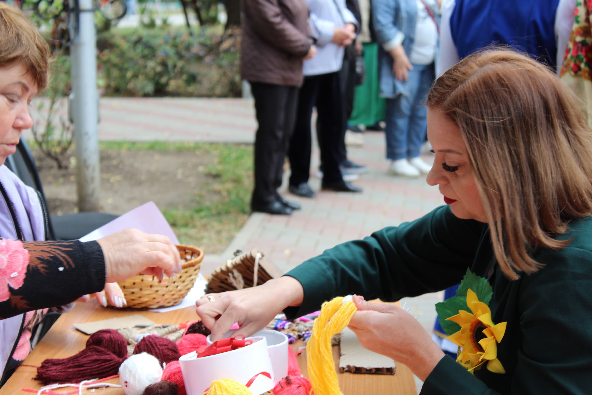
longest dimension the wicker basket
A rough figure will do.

1 ft

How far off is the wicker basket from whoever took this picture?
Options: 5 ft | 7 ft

7 ft

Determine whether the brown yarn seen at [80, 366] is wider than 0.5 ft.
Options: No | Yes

No

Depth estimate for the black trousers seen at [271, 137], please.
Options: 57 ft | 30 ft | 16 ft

16 ft

